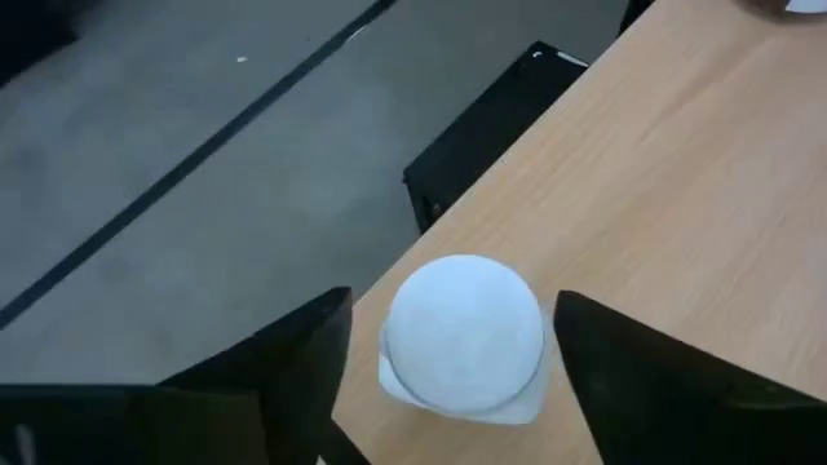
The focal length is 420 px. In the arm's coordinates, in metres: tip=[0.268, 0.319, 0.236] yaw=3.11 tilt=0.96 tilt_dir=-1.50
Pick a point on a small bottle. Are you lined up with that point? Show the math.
Small bottle: at (437, 354)
Going straight down, the gripper lands at: (455, 310)
Error right in the picture: about -0.006 m
Error up in the picture: about -0.009 m
Picture right, in the arm's axes = (cos(yaw), sin(yaw)) = (cos(3.11), sin(3.11)) = (-1.000, 0.032)
Picture up, in the arm's axes = (-sin(yaw), cos(yaw)) = (-0.032, -1.000)
Move = error right * picture right + error up * picture up = -0.006 * (-1.000, 0.032) + (-0.009) * (-0.032, -1.000) = (0.006, 0.009) m
Target = tip + move = (0.268, 0.319) + (0.006, 0.009) = (0.274, 0.328) m
Distance to move = sqrt(0.006^2 + 0.009^2) = 0.011 m
Lined up (within 0.02 m)? 0.011 < 0.02, so yes
